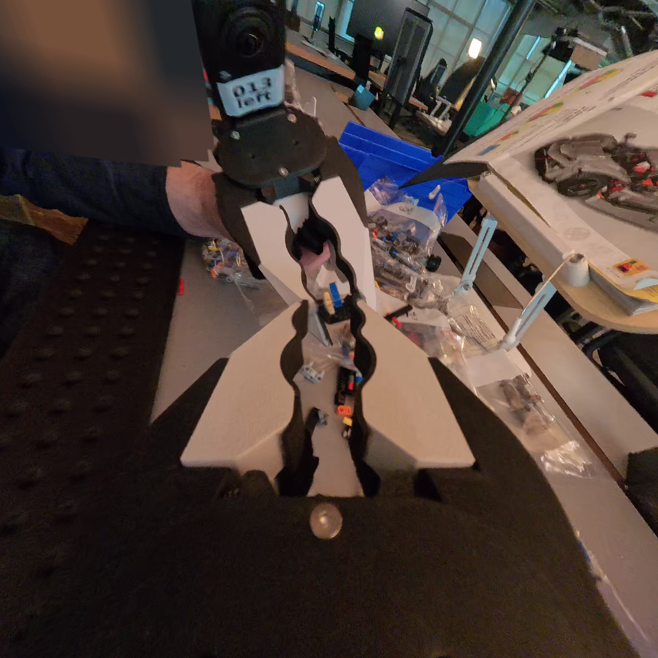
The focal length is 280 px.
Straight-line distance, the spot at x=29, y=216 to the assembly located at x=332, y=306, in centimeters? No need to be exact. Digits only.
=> 84
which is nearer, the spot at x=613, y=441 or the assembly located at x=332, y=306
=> assembly located at x=332, y=306
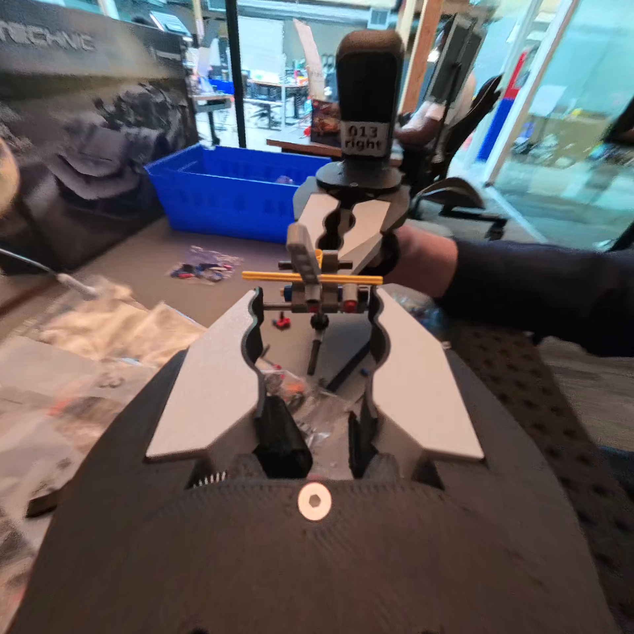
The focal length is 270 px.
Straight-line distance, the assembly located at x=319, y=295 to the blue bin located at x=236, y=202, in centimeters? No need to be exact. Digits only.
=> 37
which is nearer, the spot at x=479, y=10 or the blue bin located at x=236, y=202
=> blue bin located at x=236, y=202
